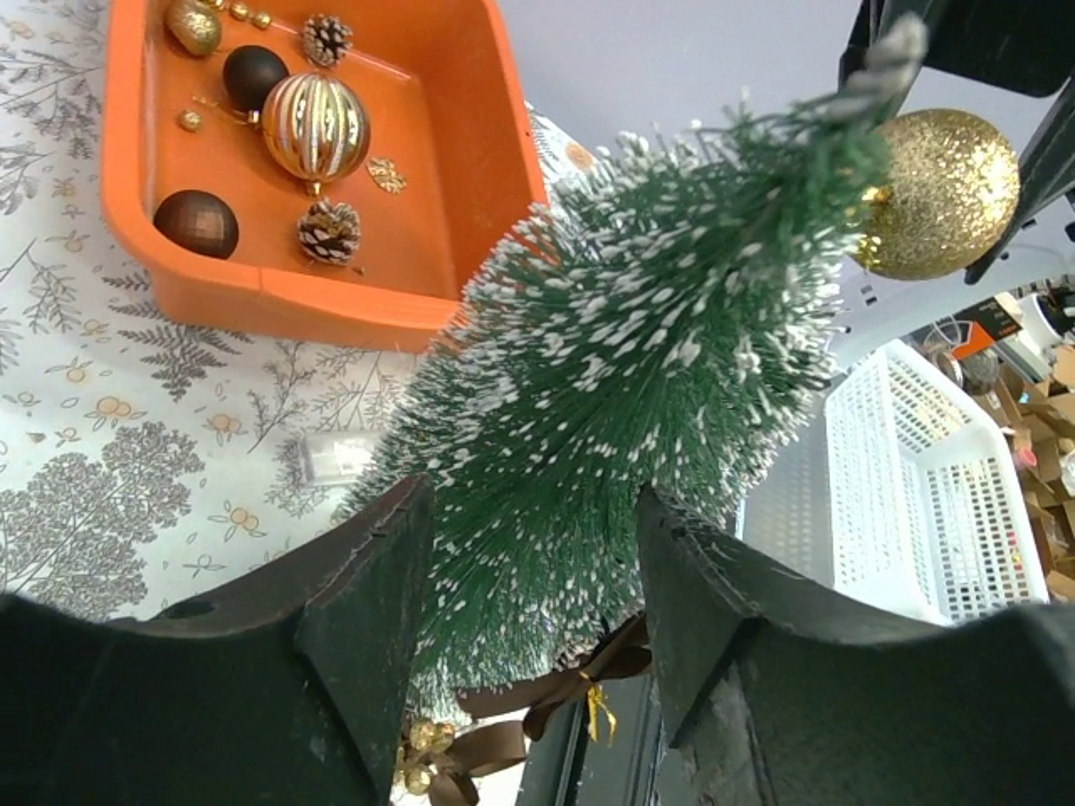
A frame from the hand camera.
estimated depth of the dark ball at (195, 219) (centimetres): 39.6
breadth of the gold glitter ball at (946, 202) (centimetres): 2.9
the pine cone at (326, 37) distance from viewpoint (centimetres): 54.6
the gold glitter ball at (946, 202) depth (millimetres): 136
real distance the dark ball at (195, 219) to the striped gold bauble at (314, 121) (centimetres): 11.7
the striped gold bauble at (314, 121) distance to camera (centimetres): 45.6
